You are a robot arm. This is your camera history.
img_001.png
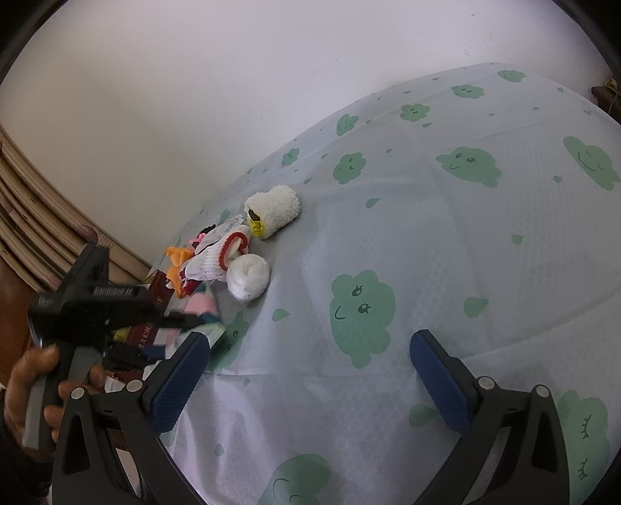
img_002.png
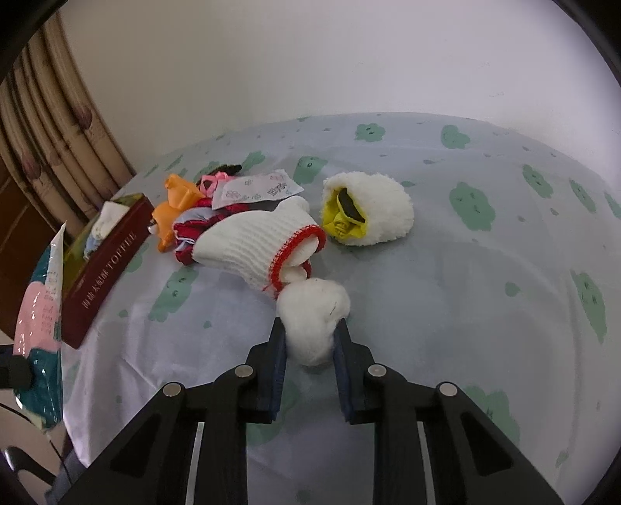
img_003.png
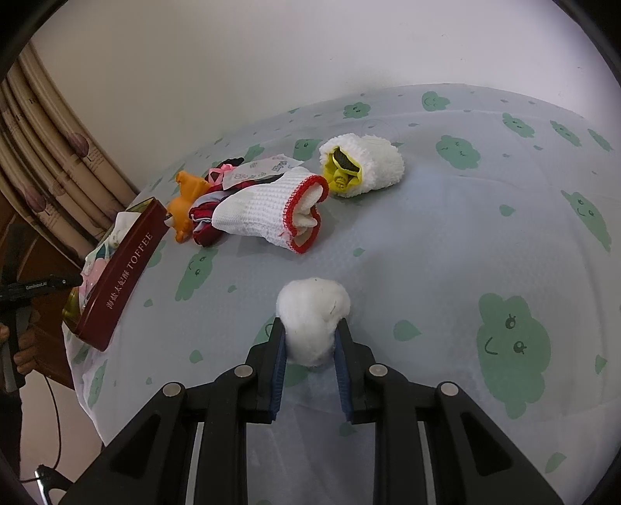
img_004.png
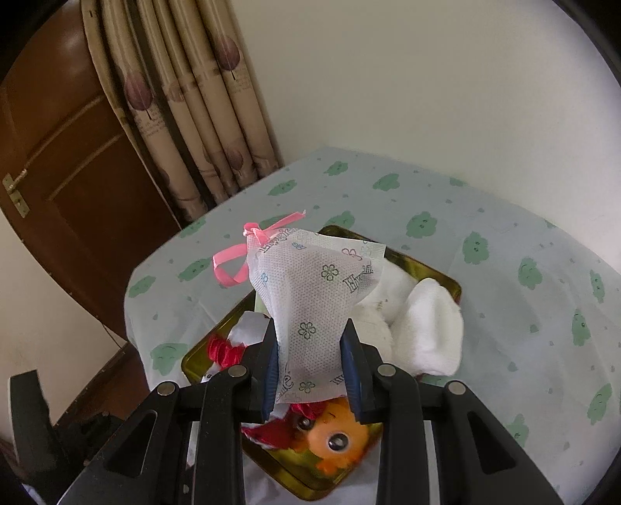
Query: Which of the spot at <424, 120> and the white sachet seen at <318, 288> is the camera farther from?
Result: spot at <424, 120>
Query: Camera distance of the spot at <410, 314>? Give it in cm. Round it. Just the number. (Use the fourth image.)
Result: 17
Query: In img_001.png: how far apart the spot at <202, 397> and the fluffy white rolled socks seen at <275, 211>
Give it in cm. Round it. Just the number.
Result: 20
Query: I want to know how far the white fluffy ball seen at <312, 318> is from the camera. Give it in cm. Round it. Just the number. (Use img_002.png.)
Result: 11
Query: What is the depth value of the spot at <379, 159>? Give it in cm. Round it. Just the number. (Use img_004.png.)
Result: 49
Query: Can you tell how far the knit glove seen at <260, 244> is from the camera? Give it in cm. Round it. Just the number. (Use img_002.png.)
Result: 14
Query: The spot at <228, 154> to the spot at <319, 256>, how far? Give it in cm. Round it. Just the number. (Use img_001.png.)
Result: 46
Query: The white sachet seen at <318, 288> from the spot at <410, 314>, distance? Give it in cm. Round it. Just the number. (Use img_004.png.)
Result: 10
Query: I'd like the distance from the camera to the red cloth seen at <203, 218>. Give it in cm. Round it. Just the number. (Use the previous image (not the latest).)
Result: 21
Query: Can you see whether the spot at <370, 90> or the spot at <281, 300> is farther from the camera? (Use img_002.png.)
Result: spot at <370, 90>
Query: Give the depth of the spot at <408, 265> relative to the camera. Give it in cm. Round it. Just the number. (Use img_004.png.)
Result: 24
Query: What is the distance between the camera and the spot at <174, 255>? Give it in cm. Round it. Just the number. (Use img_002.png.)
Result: 23
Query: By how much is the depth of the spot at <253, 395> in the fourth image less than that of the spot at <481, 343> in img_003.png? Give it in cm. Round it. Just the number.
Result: 2
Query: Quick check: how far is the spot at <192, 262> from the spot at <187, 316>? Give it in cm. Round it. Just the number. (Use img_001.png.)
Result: 7
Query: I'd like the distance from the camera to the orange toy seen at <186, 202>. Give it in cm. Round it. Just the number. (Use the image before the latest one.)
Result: 25
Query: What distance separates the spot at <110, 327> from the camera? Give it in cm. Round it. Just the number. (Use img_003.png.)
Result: 22
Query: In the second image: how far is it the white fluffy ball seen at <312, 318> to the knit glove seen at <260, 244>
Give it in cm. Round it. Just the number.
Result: 6
